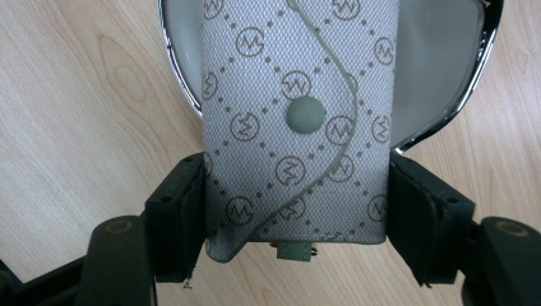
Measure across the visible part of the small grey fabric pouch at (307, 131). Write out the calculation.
Physical size: about 5.4 cm
Endpoints: (204, 131), (389, 131)
Apparent size = 389 - 204 = 185 px
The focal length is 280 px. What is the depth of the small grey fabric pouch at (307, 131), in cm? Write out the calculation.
Depth = focal length * physical size / apparent size = 280 * 5.4 / 185 = 8.2 cm
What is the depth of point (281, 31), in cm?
7.6
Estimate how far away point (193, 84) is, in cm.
11.8
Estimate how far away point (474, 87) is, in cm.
10.4
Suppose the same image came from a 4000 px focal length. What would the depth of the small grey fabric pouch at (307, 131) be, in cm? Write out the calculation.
Depth = focal length * physical size / apparent size = 4000 * 5.4 / 185 = 116.8 cm
